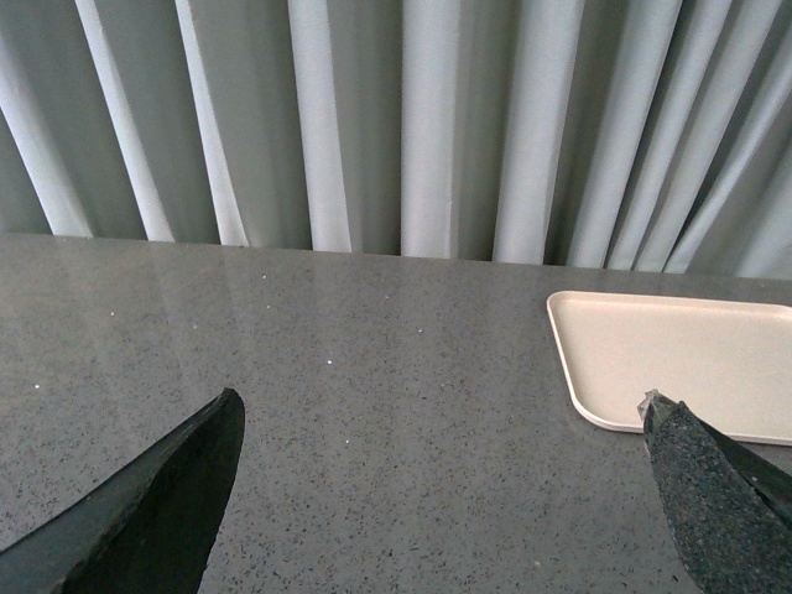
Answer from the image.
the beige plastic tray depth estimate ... 0.498 meters
